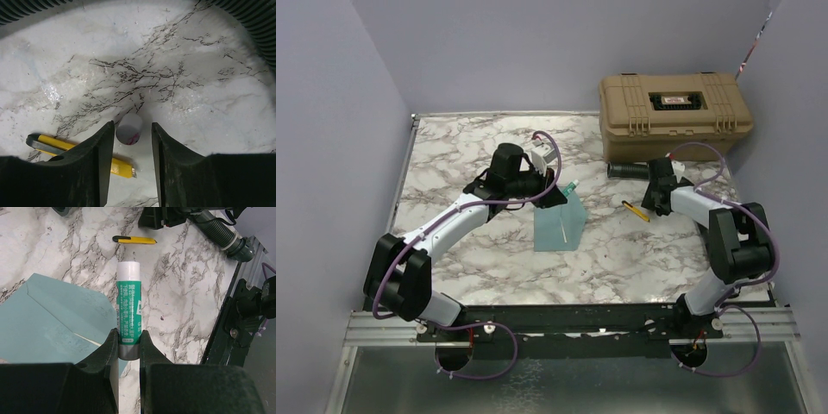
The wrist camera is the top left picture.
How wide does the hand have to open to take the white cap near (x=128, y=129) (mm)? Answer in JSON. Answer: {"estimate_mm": 20}
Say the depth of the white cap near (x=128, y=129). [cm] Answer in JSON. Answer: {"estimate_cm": 13.7}
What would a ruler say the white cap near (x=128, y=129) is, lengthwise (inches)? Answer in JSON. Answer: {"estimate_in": 1.1}
